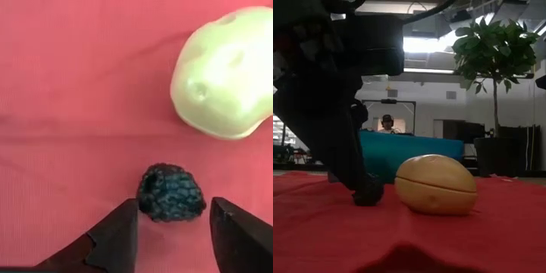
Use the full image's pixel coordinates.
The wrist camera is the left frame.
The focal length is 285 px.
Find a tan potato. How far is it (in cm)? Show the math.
Pixel: (239, 71)
Opposite edges: (203, 26), (272, 115)
Size in the image = √((272 − 203)² + (115 − 26)²) = 113 px
Real size ≈ 4.2 cm
Distance = focal length × real size / size in the image = 285 × 4.2 / 113 = 10.6 cm
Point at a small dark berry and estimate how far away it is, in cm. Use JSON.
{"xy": [171, 192], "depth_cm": 10.4}
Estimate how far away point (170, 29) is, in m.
0.132
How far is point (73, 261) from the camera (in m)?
0.060
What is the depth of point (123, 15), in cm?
12.9
